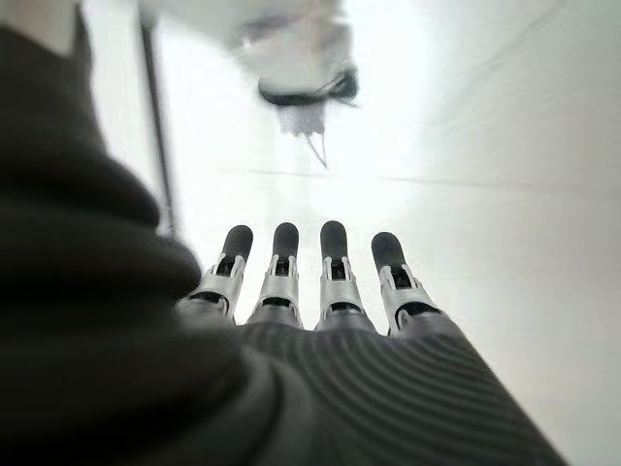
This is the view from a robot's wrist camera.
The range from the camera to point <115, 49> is 488 mm.
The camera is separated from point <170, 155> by 577 mm.
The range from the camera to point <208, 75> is 523 mm.
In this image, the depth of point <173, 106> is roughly 548 mm.
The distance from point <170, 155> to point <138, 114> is 92 mm.
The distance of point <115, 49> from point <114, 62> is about 20 mm.
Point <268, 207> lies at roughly 578 mm from the camera.
